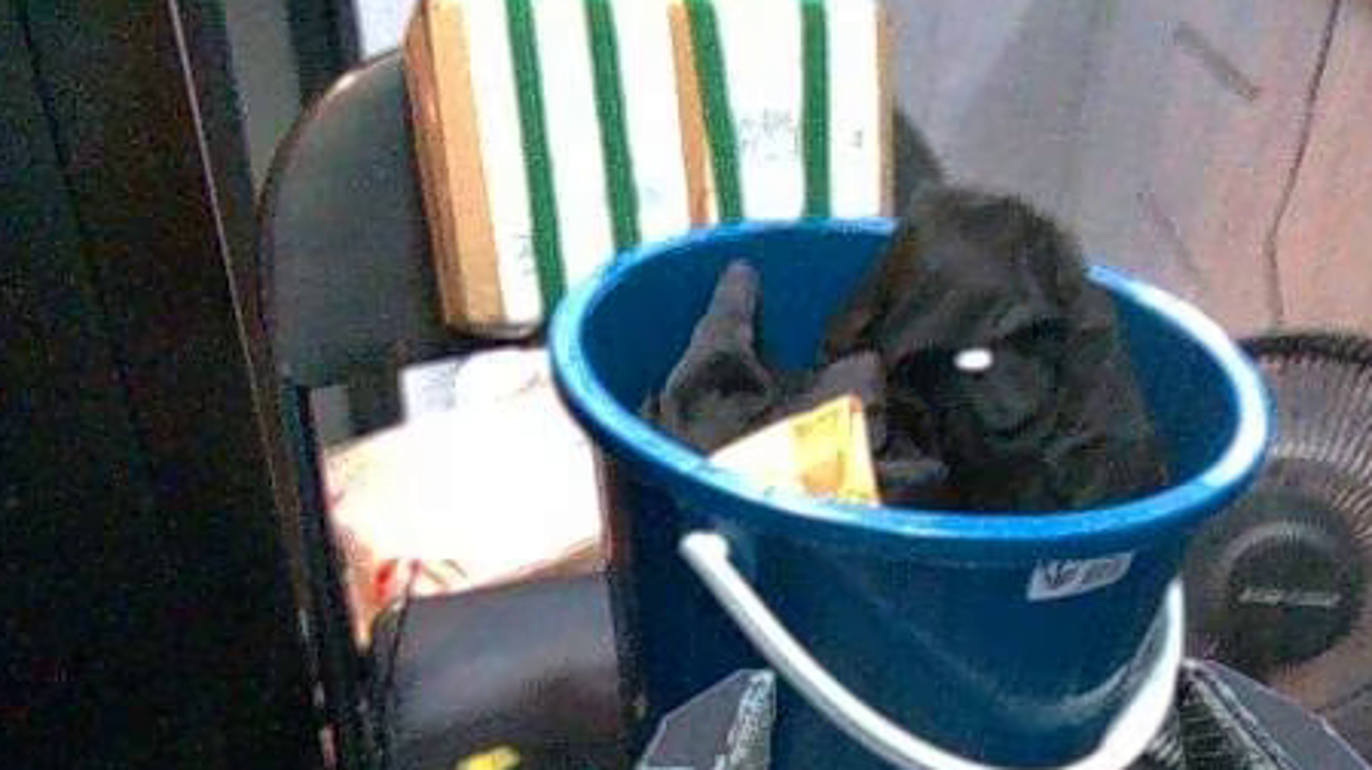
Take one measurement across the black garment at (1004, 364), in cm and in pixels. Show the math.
True size ~ 12.7 cm
Edges: (893, 445), (1104, 293)
Size in the image = sqrt((1104 - 893)**2 + (445 - 293)**2) = 260 px
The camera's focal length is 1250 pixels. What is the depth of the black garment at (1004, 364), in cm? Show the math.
Depth = focal length * true size / size in the image = 1250 * 12.7 / 260 = 61.1 cm
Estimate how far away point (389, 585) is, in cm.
110.2
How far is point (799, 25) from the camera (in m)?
0.653
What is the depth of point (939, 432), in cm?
58.4
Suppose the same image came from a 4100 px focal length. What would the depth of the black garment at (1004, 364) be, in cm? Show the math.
Depth = focal length * true size / size in the image = 4100 * 12.7 / 260 = 200.3 cm
